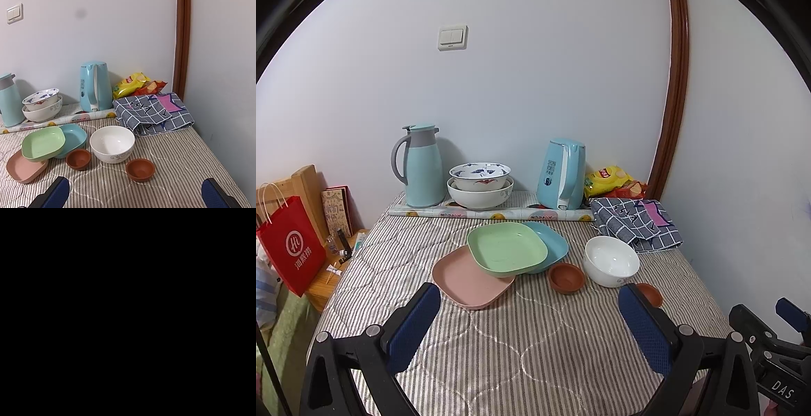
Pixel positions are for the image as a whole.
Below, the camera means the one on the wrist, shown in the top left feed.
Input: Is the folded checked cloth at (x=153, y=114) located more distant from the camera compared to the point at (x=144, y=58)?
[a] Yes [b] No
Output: b
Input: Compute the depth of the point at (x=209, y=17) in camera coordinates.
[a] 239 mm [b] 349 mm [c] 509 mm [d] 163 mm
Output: c
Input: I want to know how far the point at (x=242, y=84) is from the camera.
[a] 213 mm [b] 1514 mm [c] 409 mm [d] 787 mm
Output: c
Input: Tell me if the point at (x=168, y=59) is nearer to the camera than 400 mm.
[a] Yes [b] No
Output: b
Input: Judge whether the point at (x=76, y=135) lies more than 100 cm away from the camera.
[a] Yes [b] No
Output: b
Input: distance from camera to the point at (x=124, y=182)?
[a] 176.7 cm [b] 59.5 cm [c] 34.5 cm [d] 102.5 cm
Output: c
